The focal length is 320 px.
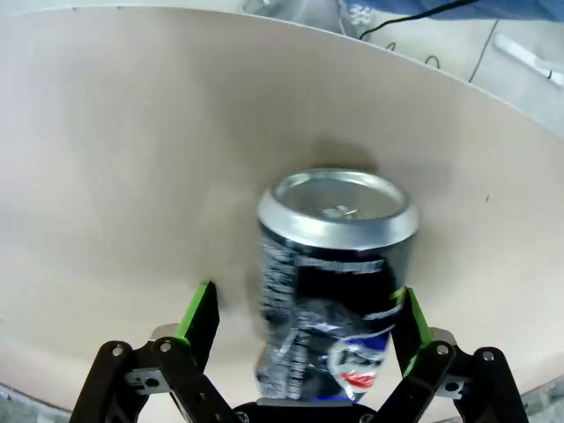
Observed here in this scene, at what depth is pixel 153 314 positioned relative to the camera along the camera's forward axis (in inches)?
5.93

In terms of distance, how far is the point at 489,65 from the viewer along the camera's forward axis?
771 mm

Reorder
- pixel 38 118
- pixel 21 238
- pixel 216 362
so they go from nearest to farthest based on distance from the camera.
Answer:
1. pixel 38 118
2. pixel 21 238
3. pixel 216 362

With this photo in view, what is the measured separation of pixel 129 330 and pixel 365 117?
0.159 m

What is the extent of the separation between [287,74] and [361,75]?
0.088ft

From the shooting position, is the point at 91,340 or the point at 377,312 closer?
the point at 377,312

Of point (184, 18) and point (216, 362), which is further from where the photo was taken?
point (216, 362)

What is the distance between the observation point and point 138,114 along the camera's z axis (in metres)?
0.105

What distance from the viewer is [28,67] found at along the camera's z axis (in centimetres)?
8.8

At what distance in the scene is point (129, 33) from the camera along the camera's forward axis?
0.090 metres

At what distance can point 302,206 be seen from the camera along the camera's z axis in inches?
4.19

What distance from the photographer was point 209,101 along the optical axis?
0.106 meters

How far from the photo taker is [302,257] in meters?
0.096

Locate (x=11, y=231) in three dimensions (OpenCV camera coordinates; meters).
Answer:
(-0.138, 0.008, 0.120)

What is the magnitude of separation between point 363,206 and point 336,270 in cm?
2.6

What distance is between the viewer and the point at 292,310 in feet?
0.342

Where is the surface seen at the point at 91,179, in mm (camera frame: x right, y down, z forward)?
(-78, -15, 114)

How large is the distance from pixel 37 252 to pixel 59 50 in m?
0.099

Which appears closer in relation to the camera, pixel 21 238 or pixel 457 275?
pixel 21 238

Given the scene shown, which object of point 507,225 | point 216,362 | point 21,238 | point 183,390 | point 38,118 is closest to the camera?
point 183,390

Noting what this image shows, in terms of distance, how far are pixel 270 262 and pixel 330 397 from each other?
0.065m

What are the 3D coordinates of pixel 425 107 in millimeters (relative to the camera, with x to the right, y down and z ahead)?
(56, -43, 112)

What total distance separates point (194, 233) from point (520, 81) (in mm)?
1169
